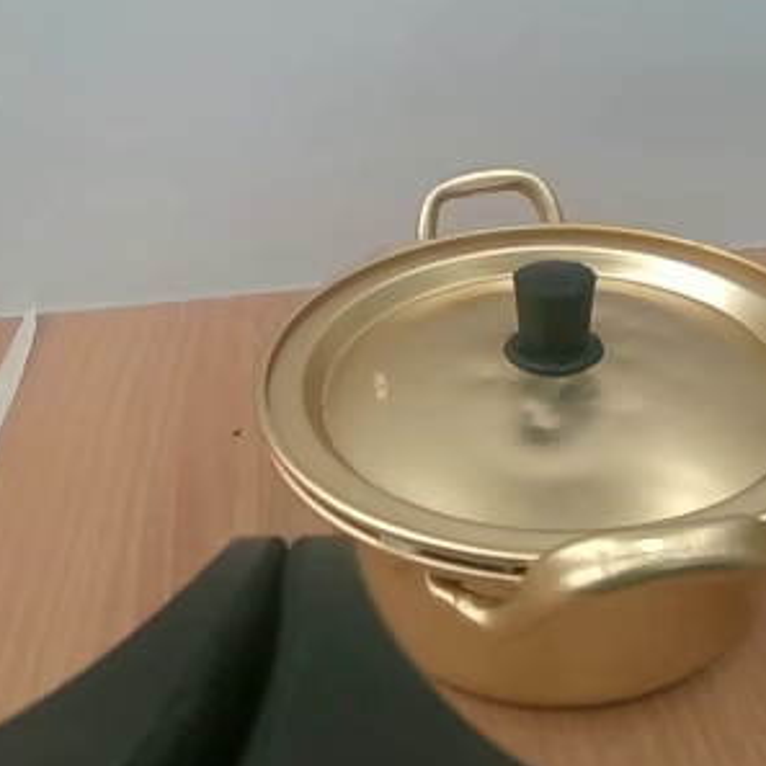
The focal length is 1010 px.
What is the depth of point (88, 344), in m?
0.466
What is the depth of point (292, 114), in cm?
45.0
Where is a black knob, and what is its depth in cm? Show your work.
Position in the image: (553, 315)
Endpoints: (554, 261), (554, 375)
Apparent span = 375 - 261 = 114 px
Actual span ≈ 3.2 cm
Depth = focal length * actual span / apparent span = 1010 * 3.2 / 114 = 28.4 cm
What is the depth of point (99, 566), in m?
0.336
